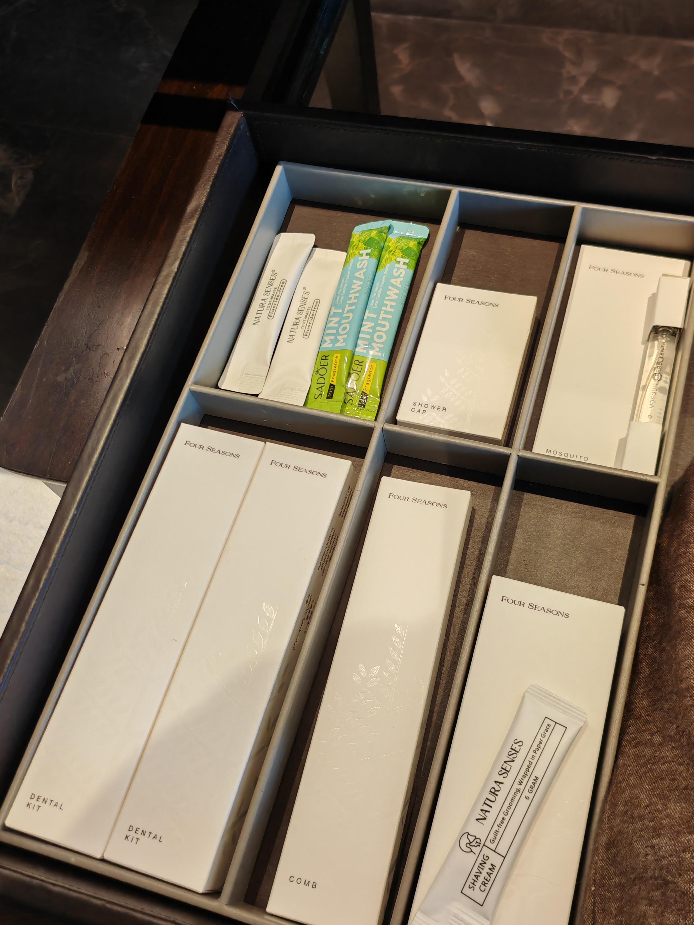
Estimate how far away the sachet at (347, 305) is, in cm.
46.9
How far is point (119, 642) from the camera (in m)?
0.374
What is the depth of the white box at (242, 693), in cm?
38.6
